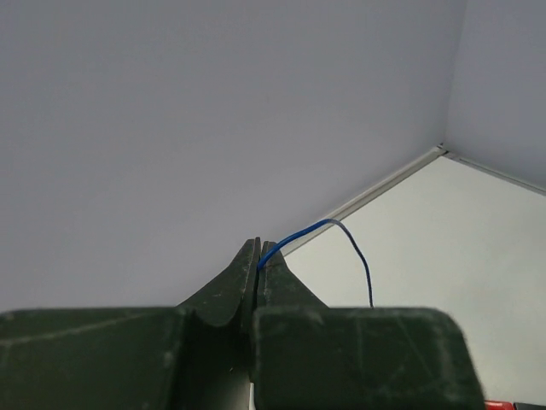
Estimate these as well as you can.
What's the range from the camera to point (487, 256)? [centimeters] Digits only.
63.5

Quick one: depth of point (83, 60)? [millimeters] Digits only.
402

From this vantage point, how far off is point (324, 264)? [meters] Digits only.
0.692

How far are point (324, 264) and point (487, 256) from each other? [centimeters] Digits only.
31.2

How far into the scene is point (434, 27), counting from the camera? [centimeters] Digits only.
71.6

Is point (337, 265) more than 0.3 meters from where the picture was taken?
yes

